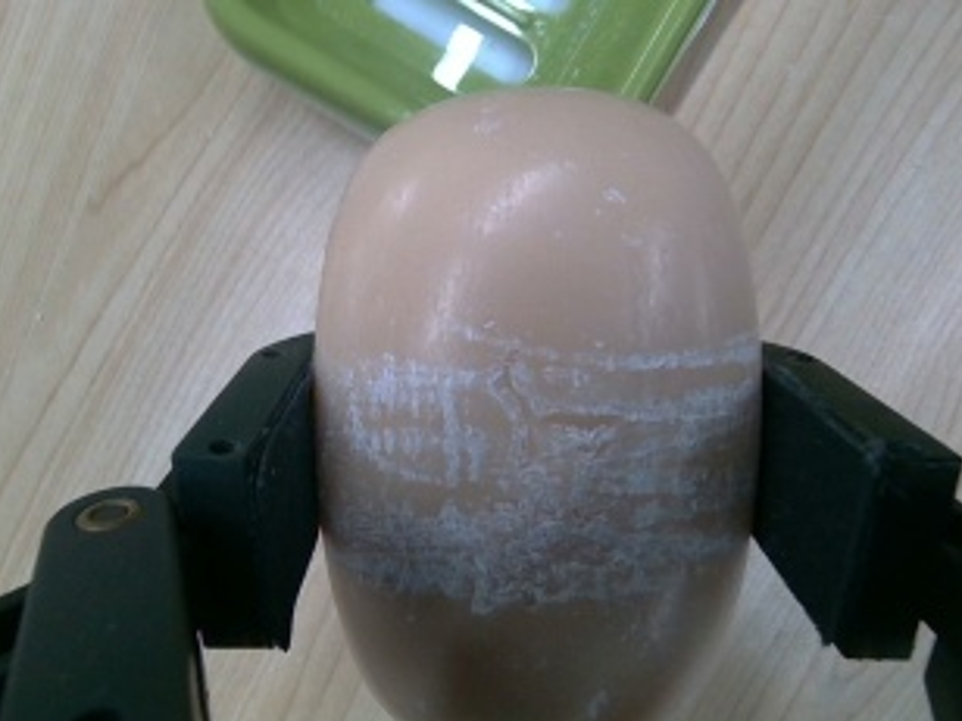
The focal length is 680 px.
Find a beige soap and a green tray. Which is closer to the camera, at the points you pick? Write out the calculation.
Beige soap: pixel (538, 369), depth ≈ 6.6 cm
Green tray: pixel (429, 48), depth ≈ 14.8 cm
Comparison: 6.6 < 14.8
Answer: beige soap
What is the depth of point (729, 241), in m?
0.071
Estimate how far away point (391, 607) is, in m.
0.074
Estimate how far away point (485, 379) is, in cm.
6.6
